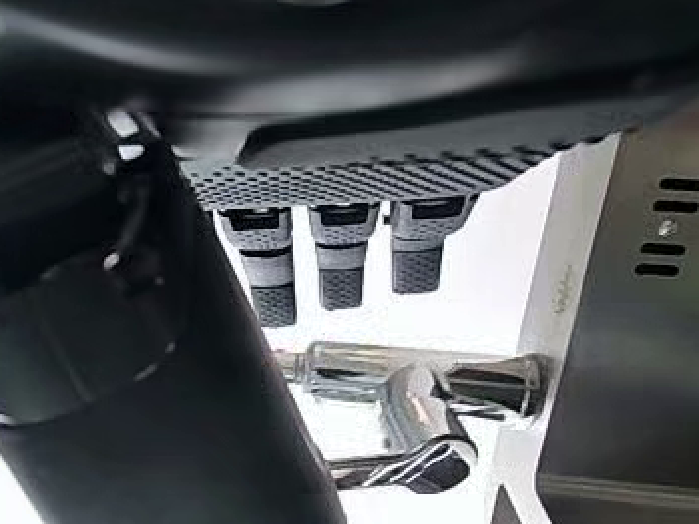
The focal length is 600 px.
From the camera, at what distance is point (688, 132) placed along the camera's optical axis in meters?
0.307

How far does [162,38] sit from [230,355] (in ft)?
0.096

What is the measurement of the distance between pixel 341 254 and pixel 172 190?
10.5cm

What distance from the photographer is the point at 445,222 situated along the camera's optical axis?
14.8 centimetres

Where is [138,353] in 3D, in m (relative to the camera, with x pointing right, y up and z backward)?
(-0.020, -0.009, -0.054)

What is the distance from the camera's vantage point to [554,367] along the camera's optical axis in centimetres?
34.7

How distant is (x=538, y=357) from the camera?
374mm

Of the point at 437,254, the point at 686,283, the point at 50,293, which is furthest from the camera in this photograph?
the point at 686,283

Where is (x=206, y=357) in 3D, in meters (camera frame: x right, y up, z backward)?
(-0.014, -0.009, -0.058)

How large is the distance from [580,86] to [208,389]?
0.043m

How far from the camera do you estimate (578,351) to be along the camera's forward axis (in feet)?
1.082

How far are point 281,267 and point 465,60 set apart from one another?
0.112 metres

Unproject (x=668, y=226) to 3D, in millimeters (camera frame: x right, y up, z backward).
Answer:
(148, 14, -315)

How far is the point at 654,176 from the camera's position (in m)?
0.312

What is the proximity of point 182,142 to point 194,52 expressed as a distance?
0.040 ft

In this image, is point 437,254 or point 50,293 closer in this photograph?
point 50,293

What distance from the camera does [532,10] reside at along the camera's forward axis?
0.168ft

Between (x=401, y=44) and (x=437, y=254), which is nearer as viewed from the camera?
(x=401, y=44)

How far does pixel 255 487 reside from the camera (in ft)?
0.199

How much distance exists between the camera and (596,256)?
320 millimetres

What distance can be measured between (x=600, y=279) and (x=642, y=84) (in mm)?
283

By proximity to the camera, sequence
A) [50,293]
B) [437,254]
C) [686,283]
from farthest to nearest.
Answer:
[686,283] → [437,254] → [50,293]
